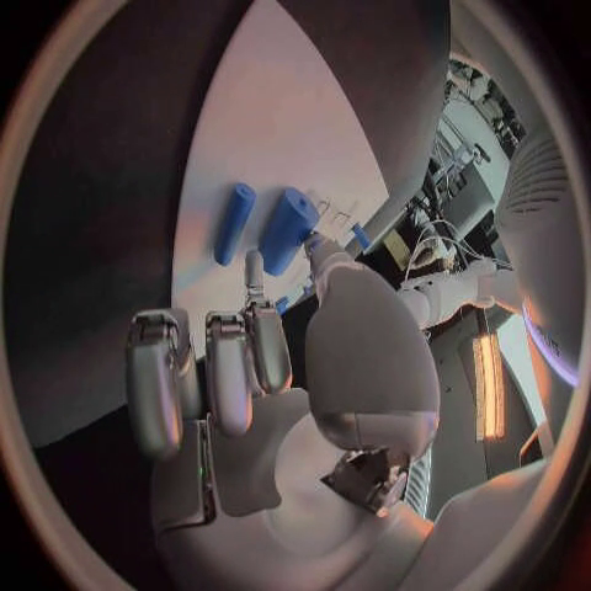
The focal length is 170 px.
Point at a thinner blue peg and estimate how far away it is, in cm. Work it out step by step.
Position in the image: (234, 222)
Edge pixels: (218, 264), (247, 187)
Apparent span = sqrt((247 - 218)**2 + (264 - 187)**2) = 82 px
Real span ~ 5.0 cm
Depth = focal length * real span / apparent span = 170 * 5.0 / 82 = 10.4 cm
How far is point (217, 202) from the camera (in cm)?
9.3
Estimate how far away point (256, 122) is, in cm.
6.9
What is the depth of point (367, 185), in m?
0.204
